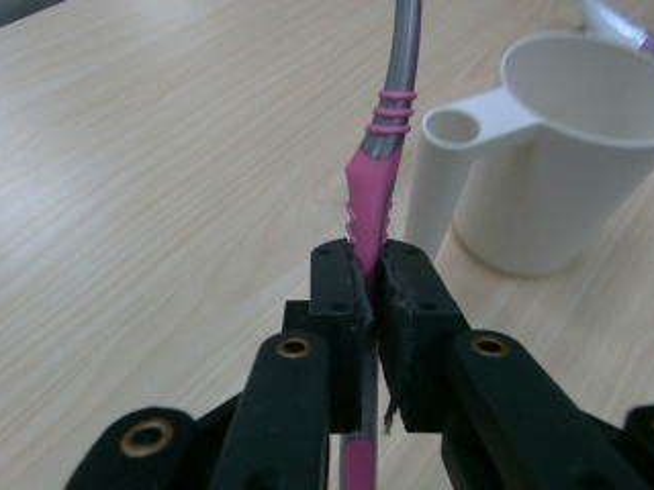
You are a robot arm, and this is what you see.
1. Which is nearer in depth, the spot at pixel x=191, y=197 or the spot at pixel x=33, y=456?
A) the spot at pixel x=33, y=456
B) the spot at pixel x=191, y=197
A
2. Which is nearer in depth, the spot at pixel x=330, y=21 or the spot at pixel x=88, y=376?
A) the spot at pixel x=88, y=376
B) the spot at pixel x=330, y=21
A
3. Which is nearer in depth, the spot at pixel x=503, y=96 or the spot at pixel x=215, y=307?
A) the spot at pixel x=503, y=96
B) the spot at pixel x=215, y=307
A
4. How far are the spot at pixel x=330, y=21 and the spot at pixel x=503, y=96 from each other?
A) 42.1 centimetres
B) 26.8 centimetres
B
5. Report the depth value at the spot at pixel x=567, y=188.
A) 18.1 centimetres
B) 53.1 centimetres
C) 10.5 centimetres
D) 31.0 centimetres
A
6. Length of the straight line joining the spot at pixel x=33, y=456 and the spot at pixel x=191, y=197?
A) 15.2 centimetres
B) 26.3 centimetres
A
